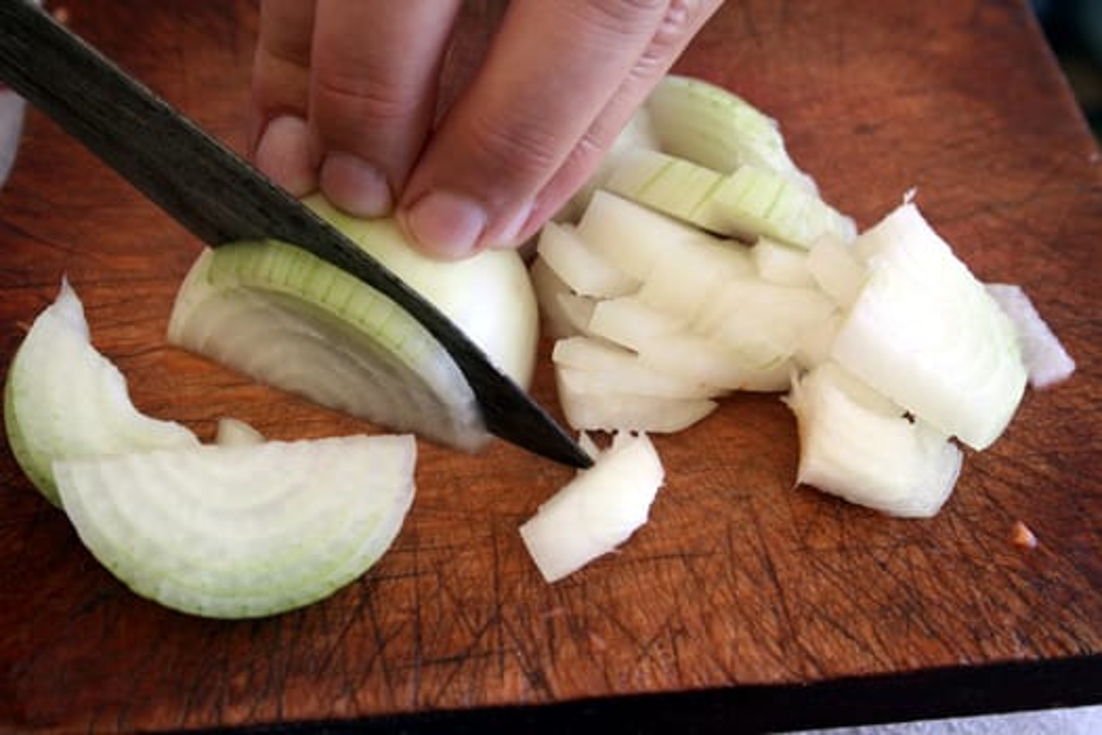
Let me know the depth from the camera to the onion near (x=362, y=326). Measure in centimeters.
roughly 39.1 cm
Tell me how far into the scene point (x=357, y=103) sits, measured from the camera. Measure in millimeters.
roughly 381 mm
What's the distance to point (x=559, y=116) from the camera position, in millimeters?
roughly 373 mm
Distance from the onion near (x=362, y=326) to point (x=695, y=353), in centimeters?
roughly 8.4 cm
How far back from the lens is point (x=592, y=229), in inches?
roughly 17.4 in
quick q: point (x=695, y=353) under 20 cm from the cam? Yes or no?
no
